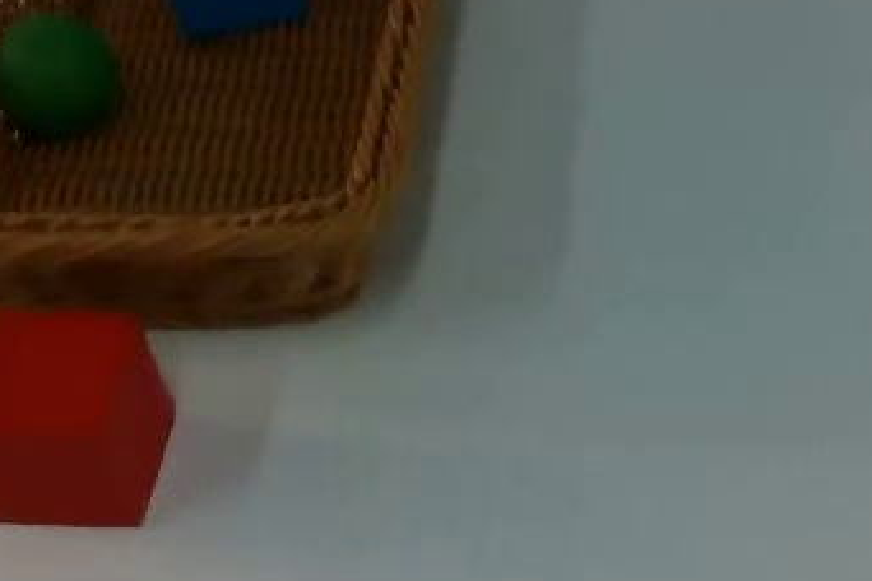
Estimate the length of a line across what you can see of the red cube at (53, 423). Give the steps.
True size ≈ 6.4 cm
Edge pixels: (53, 312), (53, 523)
Apparent size = 523 - 312 = 211 px
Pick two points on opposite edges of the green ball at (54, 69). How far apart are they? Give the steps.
True size ≈ 4.4 cm
Edge pixels: (54, 14), (54, 138)
Apparent size = 138 - 14 = 124 px
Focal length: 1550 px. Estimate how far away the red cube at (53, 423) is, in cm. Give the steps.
Depth = focal length × true size / apparent size = 1550 × 6.4 / 211 = 47.0 cm
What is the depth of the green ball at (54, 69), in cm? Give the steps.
Depth = focal length × true size / apparent size = 1550 × 4.4 / 124 = 55.0 cm
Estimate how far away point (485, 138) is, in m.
0.596
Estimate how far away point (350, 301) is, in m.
0.540
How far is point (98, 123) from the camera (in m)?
0.579
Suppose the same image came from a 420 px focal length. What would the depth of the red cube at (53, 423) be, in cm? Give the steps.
Depth = focal length × true size / apparent size = 420 × 6.4 / 211 = 12.7 cm
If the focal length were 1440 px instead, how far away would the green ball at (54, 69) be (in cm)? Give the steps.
Depth = focal length × true size / apparent size = 1440 × 4.4 / 124 = 51.1 cm
